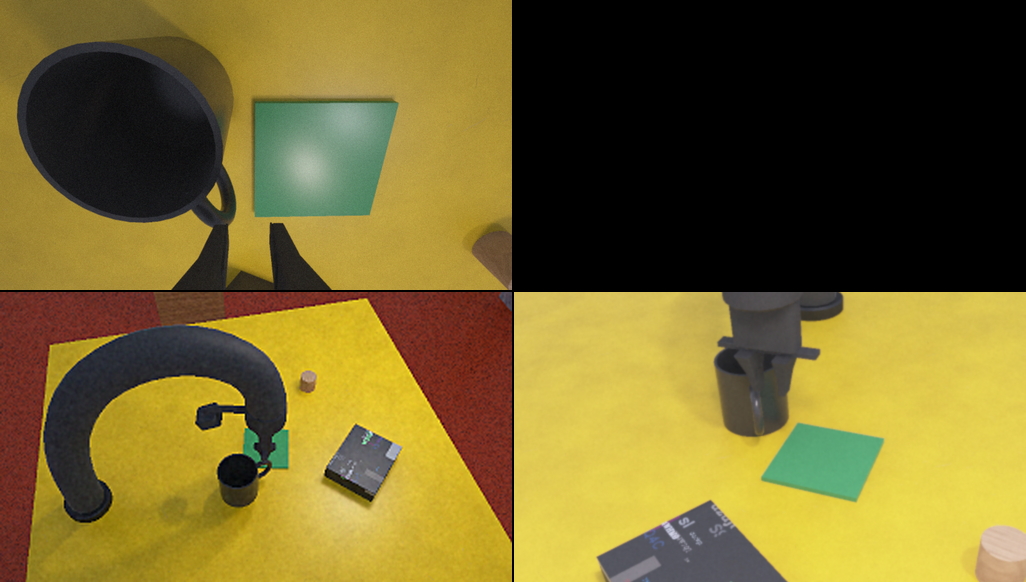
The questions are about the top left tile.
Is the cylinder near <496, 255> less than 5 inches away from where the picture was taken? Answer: No
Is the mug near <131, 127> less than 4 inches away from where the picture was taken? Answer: No
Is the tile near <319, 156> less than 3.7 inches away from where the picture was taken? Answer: No
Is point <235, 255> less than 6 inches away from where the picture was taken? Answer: No
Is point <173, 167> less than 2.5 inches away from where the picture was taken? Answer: No
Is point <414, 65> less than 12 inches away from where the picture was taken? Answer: Yes
